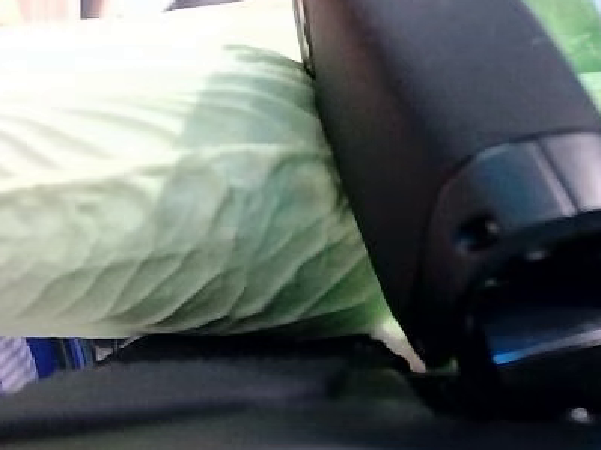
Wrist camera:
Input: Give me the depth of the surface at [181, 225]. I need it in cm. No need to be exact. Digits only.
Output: 8
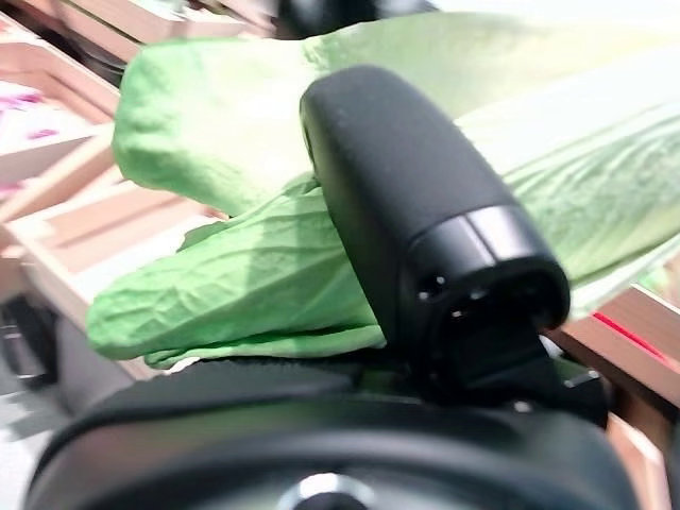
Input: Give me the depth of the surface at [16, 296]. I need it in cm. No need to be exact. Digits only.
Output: 54
